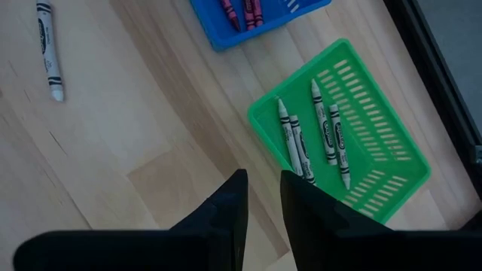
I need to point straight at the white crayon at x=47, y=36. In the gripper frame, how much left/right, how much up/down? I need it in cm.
left 17.1 cm and up 6.3 cm

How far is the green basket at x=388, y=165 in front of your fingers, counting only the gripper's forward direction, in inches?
~5.2 in

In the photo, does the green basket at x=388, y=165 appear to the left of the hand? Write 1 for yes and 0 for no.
0

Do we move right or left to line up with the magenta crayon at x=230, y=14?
left

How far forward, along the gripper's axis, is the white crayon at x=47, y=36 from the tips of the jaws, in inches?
~4.7 in

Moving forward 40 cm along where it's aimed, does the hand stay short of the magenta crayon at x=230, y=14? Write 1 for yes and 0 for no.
0

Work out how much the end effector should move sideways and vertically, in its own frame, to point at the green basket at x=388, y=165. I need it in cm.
right 14.1 cm and down 6.1 cm

